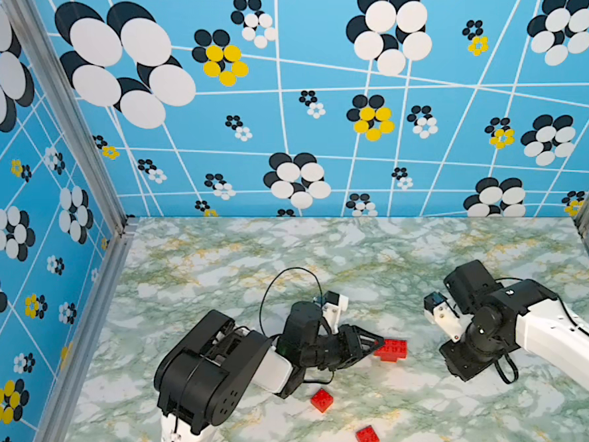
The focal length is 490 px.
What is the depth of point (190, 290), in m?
1.102
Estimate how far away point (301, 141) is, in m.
1.102
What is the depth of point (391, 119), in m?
1.062
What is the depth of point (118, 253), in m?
1.198
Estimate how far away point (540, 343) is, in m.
0.584
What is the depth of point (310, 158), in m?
1.137
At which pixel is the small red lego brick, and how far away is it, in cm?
(368, 439), 86.3 cm
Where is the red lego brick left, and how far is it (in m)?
(322, 399), 0.913 m
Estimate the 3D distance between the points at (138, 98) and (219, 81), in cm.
17.3
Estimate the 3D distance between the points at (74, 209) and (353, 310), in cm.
65.7
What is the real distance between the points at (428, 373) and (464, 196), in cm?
48.9
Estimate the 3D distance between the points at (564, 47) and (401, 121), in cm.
33.2
